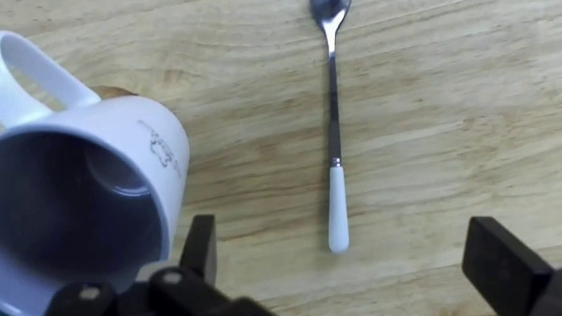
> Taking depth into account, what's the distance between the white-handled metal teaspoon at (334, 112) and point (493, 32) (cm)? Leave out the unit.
10.4
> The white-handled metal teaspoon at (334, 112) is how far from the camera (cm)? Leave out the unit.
29.2
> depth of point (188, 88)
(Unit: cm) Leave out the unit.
28.4
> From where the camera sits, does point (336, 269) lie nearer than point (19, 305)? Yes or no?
no
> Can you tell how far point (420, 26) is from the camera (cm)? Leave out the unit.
28.3
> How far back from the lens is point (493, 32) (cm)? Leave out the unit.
28.7
